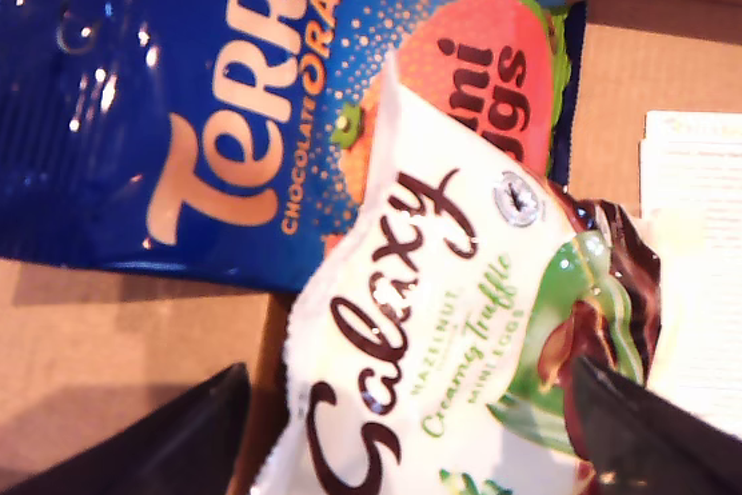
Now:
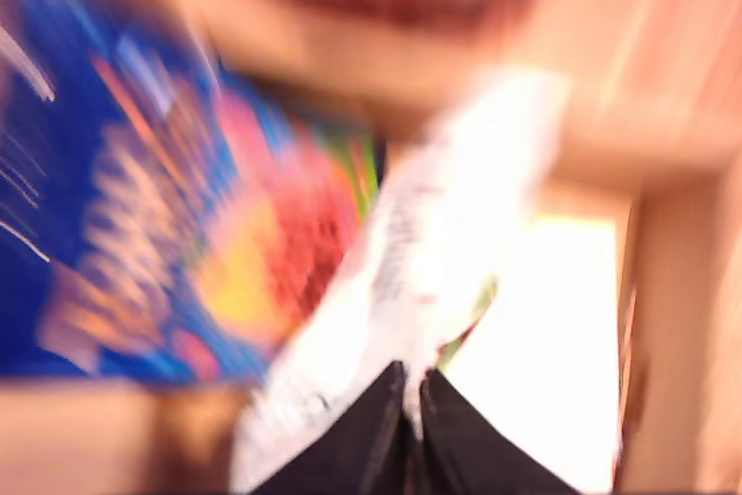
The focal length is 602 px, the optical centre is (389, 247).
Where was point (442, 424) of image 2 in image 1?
on the gripper
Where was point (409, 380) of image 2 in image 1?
moved
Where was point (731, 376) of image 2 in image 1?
out of view
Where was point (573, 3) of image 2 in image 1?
out of view
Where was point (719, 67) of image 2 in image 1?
out of view
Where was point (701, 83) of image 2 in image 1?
out of view
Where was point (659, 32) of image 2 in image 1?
out of view
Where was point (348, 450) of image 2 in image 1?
on the gripper
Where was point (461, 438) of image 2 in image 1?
on the gripper
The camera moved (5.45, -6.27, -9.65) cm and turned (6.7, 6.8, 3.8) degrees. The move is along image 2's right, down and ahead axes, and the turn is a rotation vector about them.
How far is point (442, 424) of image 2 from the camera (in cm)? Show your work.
Same point in image 1: it moves with the camera, so can't triangulate
Depth by eye ≈ 9.9 cm
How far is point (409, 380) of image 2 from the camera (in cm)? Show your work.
Same point in image 1: it moved, so can't triangulate
Depth by eye ≈ 11.7 cm
